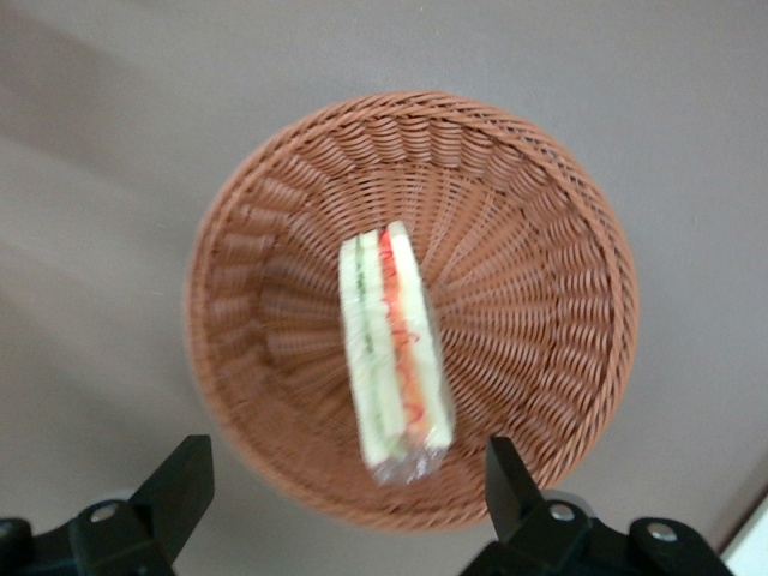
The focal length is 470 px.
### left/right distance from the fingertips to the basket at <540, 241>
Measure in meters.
It's 0.120 meters right.

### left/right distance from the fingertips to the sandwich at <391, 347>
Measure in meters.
It's 0.015 meters right.

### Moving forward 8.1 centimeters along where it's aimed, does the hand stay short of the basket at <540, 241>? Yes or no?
yes

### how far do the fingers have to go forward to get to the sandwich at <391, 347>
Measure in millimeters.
The sandwich at <391, 347>: 98 millimeters.

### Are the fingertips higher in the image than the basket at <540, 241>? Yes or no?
No.

